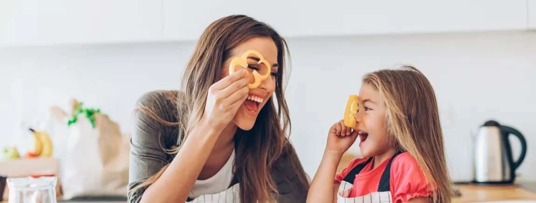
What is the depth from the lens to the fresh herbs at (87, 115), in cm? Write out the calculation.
Edge pixels: (70, 117), (95, 126)
True size parallel to the image plane ≈ 10.7 cm
Size in pixels = √((95 − 70)² + (126 − 117)²) = 27 px
Focal length ≈ 520 px
Distance from the camera = focal length × true size / size in pixels = 520 × 10.7 / 27 = 206.1 cm
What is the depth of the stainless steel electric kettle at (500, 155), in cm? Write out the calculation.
Edge pixels: (494, 120), (494, 183)
True size parallel to the image plane ≈ 24.4 cm
Size in pixels = 183 − 120 = 63 px
Distance from the camera = focal length × true size / size in pixels = 520 × 24.4 / 63 = 201.4 cm
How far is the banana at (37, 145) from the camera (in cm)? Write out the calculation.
Edge pixels: (38, 132), (37, 156)
True size parallel to the image plane ≈ 10.0 cm
Size in pixels = √((38 − 37)² + (156 − 132)²) = 24 px
Distance from the camera = focal length × true size / size in pixels = 520 × 10.0 / 24 = 216.7 cm
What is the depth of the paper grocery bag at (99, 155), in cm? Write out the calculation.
Edge pixels: (95, 113), (95, 195)
True size parallel to the image plane ≈ 31.6 cm
Size in pixels = 195 − 113 = 82 px
Distance from the camera = focal length × true size / size in pixels = 520 × 31.6 / 82 = 200.4 cm
